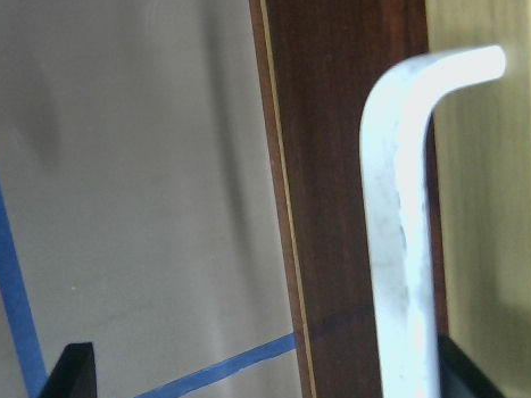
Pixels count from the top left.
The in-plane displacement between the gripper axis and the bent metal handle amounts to 3 centimeters right and 8 centimeters up.
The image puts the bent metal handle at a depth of 12 centimeters.
